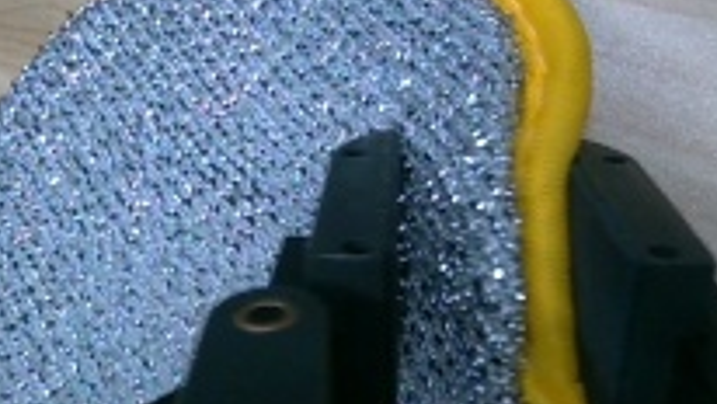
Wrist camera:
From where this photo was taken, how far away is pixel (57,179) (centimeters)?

10.5 cm

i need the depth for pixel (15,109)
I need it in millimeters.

113 mm

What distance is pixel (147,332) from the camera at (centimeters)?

9.6 cm

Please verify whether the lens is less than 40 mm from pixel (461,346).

No

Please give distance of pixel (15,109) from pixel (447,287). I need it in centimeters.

7.0 cm

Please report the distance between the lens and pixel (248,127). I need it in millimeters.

99 mm

